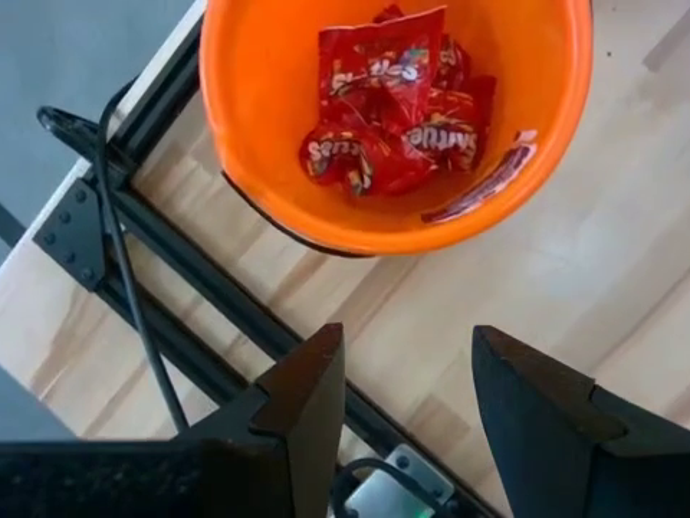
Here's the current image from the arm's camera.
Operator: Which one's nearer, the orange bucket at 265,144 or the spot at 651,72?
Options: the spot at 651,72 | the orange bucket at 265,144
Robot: the orange bucket at 265,144
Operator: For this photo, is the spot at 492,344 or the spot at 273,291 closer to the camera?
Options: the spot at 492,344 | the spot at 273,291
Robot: the spot at 492,344
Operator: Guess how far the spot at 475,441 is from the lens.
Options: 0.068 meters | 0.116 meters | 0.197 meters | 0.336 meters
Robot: 0.336 meters
